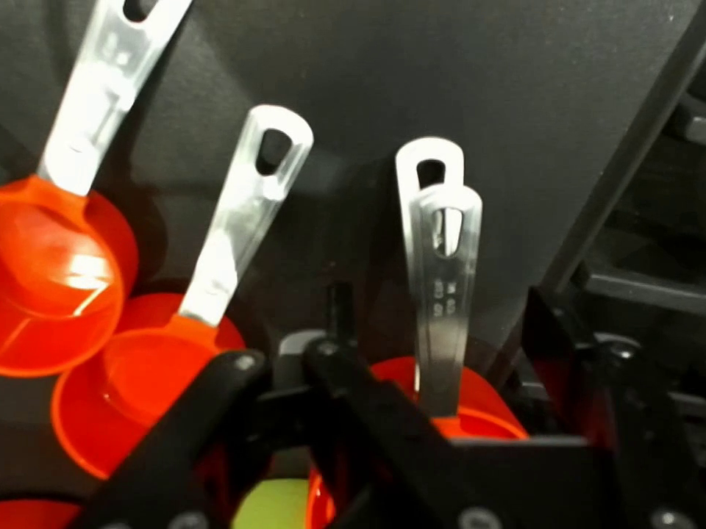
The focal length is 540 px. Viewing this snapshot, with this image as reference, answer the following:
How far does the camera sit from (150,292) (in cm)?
19.6

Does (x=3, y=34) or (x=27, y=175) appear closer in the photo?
(x=3, y=34)

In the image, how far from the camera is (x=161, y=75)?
154 mm

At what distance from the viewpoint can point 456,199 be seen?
0.494ft

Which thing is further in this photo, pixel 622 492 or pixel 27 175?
pixel 27 175

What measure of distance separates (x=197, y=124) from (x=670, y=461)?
0.144 meters

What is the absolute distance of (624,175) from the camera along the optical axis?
173 millimetres

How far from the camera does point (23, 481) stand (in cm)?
25.3

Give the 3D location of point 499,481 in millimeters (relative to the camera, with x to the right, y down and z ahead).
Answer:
(23, 35, 86)

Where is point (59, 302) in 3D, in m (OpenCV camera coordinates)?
(-0.099, 0.013, 0.181)

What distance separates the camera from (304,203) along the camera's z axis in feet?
0.587

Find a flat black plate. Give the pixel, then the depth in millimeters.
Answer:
(332, 87), 158 millimeters

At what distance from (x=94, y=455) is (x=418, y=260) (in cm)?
12.9

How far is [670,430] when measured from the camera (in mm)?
91

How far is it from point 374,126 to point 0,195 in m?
0.104

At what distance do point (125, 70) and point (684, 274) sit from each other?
28.1 centimetres

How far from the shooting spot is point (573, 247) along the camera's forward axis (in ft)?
0.620

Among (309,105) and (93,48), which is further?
(309,105)
